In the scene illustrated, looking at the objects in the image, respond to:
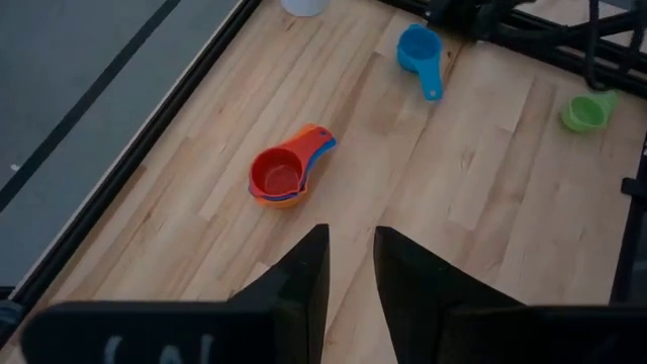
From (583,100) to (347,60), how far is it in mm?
402

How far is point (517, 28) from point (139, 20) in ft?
5.78

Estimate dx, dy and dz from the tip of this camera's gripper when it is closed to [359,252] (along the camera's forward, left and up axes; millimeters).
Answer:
(373, -39, -79)

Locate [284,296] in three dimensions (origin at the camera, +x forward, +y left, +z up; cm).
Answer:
(6.0, 0.8, -2.0)

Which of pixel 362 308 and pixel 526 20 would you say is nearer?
pixel 362 308

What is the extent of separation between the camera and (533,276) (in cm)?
47.3

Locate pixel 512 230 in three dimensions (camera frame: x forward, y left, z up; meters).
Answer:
(0.494, -0.283, -0.068)

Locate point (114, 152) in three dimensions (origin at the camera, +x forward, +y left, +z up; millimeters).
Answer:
(1405, 914, 144)

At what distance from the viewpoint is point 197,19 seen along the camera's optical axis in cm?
164.8

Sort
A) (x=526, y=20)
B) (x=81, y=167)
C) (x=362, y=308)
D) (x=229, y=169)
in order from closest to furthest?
(x=362, y=308), (x=229, y=169), (x=526, y=20), (x=81, y=167)

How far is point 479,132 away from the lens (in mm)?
546

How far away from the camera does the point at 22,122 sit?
1445mm

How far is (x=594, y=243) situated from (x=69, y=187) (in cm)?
171.3

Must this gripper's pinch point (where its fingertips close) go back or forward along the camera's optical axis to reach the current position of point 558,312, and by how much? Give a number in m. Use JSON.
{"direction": "back", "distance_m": 0.074}

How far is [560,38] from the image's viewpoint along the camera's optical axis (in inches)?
21.49

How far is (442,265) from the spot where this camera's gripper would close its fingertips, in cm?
3.8

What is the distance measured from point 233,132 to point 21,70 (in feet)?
5.54

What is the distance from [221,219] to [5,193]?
144.3 cm

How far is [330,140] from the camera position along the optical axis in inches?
18.97

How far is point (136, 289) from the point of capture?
46.2 centimetres

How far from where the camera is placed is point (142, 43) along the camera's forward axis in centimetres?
159.2

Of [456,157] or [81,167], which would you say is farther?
[81,167]

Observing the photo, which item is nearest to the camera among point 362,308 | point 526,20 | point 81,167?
point 362,308

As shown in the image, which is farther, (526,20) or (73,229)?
(526,20)

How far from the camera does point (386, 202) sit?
507 millimetres

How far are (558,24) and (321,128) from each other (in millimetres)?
501

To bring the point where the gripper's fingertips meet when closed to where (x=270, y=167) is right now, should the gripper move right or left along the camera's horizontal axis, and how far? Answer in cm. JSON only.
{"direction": "left", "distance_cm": 9.2}
